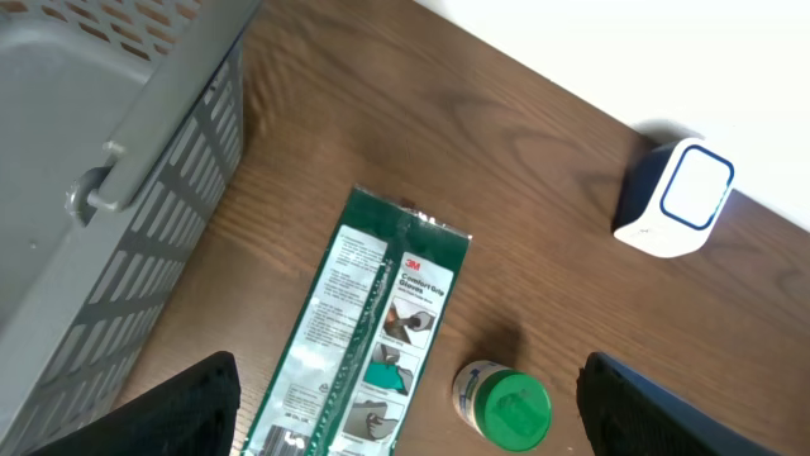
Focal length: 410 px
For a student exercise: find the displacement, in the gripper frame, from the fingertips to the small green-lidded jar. Right: 8.2 centimetres, down: 22.0 centimetres, forward: 18.5 centimetres
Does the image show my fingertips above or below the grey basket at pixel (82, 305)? Below
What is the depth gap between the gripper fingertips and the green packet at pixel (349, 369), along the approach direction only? 22.4 centimetres
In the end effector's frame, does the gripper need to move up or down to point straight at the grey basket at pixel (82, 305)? Down
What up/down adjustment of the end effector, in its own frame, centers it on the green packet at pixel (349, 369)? Down: 22.2 centimetres
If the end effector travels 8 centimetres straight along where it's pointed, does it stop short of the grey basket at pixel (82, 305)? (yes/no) No
